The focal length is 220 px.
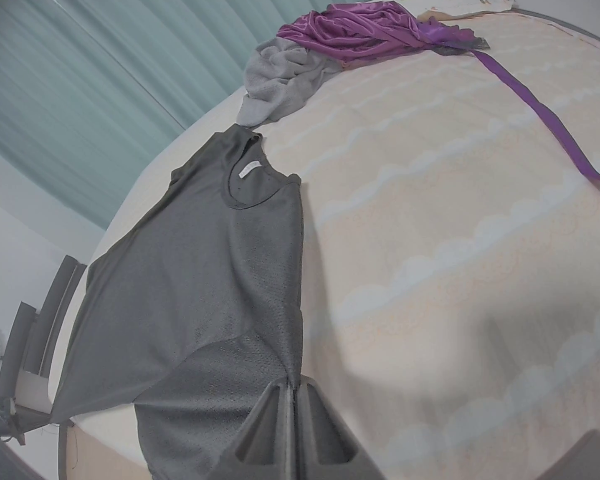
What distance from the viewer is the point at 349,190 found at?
0.562ft

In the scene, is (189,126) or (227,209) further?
(189,126)

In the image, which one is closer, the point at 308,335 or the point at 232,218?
the point at 308,335

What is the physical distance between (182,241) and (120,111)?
1839 millimetres

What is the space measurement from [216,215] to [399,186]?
179 mm

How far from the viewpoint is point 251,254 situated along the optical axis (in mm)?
148

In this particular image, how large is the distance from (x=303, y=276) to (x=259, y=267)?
30 mm

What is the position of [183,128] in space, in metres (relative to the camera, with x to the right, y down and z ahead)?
(-0.866, -0.869, 1.434)

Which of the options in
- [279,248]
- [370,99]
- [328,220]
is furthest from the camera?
[370,99]

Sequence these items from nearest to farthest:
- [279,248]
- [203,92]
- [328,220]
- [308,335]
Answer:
[308,335] < [279,248] < [328,220] < [203,92]

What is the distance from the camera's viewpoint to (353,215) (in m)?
0.15

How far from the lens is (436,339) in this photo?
84 millimetres

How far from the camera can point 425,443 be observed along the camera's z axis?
2.34 inches

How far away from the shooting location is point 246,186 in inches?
9.35

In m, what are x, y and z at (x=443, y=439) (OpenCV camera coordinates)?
(0.062, 0.079, 0.057)

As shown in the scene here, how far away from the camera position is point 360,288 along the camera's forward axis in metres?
0.12

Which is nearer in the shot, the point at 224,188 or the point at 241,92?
the point at 224,188

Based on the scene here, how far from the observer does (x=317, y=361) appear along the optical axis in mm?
106

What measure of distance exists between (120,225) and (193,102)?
45.32 inches

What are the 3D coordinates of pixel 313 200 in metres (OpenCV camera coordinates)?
(0.012, -0.034, 0.185)

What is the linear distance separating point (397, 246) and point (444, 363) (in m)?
0.07

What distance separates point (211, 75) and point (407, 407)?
5.766 ft

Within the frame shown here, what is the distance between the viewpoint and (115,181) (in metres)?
1.61
